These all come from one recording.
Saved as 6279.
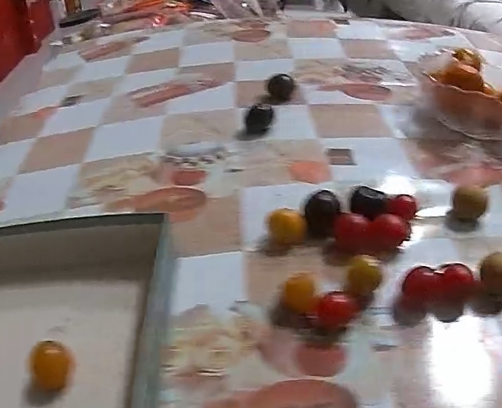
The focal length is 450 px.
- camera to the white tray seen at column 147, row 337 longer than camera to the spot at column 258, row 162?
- no
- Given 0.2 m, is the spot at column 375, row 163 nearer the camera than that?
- no
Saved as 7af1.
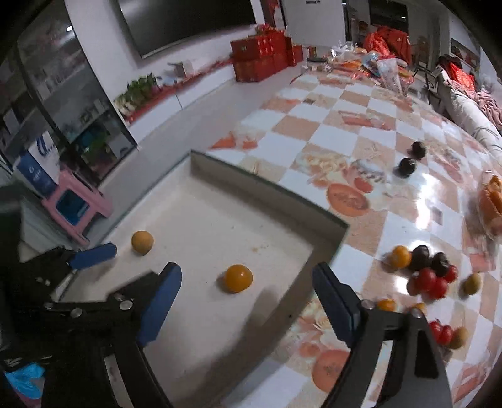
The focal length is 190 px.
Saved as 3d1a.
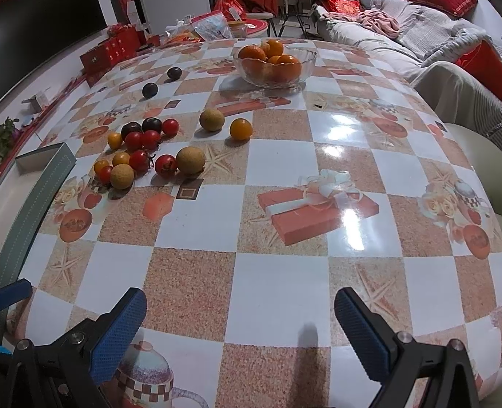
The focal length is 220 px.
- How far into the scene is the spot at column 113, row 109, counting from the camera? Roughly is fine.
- around 0.32 m
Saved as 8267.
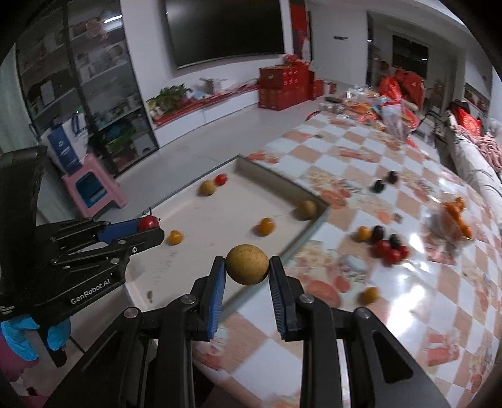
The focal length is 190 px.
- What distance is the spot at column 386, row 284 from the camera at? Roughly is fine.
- around 0.20 m
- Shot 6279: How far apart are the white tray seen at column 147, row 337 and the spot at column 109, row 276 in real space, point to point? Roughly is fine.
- around 0.09 m
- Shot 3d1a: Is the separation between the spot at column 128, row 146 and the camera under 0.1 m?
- no
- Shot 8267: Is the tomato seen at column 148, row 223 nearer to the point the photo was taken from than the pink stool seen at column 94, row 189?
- yes
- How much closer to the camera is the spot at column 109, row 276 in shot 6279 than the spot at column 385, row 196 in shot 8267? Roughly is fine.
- 0.05 m
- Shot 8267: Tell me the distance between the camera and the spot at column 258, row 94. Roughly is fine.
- around 2.11 m
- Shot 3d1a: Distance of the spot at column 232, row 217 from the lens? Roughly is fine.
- around 0.17 m
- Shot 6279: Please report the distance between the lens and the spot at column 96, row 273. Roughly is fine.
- around 0.26 m
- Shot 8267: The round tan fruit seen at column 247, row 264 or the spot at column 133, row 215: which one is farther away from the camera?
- the spot at column 133, row 215
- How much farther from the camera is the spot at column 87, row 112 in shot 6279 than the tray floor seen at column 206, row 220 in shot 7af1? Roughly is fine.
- 0.23 m
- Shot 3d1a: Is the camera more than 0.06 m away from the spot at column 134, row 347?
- yes
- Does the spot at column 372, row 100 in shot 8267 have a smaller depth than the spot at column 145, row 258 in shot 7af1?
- no
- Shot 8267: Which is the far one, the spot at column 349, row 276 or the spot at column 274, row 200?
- the spot at column 274, row 200
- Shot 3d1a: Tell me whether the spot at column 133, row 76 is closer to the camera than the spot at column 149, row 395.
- no
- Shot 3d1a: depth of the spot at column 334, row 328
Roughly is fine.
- around 0.12 m
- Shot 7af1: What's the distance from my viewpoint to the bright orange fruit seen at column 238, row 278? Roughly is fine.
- around 0.15 m
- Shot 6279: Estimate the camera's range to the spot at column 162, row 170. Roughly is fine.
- around 0.35 m
